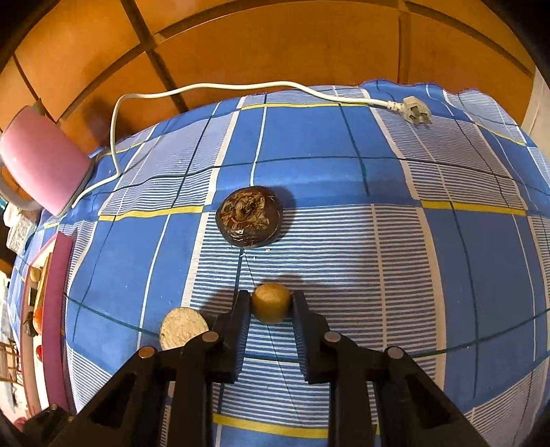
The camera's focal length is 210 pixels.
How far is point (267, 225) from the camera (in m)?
0.13
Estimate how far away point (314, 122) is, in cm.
20.0
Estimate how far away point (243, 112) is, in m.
0.23
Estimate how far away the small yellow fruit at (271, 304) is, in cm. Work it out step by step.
Physical size ≈ 2.4 cm
Edges: (271, 282), (271, 324)
Size in pixels = 324 - 282 = 42 px
Depth = focal length × physical size / size in pixels = 210 × 2.4 / 42 = 12.0 cm
